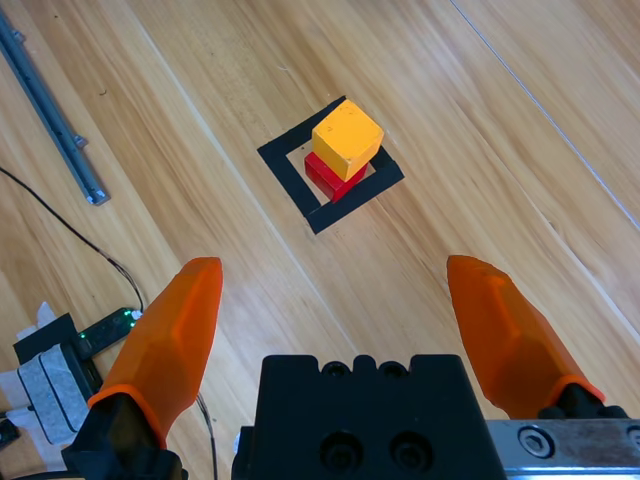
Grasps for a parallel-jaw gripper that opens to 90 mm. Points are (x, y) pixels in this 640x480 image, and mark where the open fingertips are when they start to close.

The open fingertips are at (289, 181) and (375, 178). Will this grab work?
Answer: No

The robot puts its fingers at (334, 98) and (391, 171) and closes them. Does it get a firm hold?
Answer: Yes

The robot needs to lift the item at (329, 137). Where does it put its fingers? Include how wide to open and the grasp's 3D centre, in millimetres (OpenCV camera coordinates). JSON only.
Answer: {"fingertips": [[299, 141], [390, 161]], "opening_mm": 77, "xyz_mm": [21, -81, 327]}

